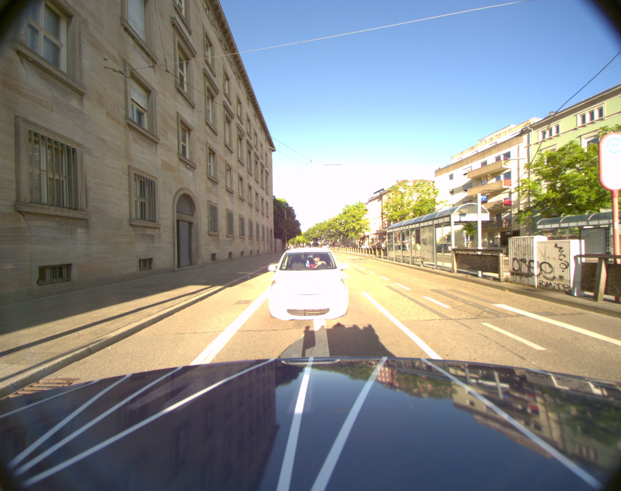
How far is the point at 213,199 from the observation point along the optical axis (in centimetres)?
1643

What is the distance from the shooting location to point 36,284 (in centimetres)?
591

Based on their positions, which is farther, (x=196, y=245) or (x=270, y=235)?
(x=270, y=235)

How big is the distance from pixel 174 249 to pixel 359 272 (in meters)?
10.2

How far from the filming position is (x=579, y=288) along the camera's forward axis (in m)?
5.17

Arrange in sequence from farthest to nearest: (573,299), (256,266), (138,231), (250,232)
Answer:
1. (250,232)
2. (256,266)
3. (138,231)
4. (573,299)

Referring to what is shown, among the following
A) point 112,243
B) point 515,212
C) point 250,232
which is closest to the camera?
point 112,243

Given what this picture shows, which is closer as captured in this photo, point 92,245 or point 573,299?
point 573,299

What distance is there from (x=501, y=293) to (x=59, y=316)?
11609 millimetres

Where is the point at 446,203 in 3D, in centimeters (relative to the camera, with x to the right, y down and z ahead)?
(2516, -836, 4072)

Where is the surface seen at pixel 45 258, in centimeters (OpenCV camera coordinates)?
(-742, 30, 608)

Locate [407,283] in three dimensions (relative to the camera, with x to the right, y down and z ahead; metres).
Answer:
(3.83, 1.41, 8.73)

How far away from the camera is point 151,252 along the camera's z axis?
1009cm

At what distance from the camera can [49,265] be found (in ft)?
20.3

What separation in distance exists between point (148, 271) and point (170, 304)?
204 inches

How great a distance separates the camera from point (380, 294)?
23.4ft

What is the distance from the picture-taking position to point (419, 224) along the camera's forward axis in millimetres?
12328

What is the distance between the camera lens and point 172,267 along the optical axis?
1153 centimetres

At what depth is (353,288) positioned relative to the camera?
324 inches

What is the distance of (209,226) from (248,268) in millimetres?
4114

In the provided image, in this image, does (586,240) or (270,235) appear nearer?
(586,240)

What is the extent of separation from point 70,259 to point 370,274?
11.6 metres

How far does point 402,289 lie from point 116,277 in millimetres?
10594
